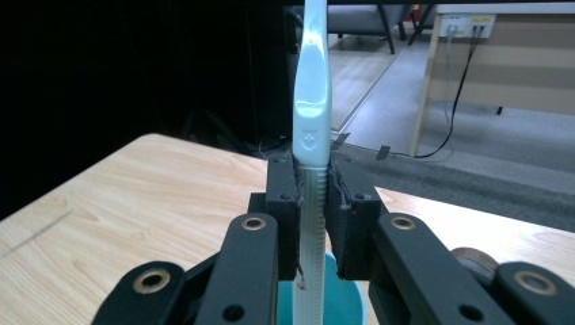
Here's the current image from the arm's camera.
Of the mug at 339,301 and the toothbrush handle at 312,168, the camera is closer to the toothbrush handle.
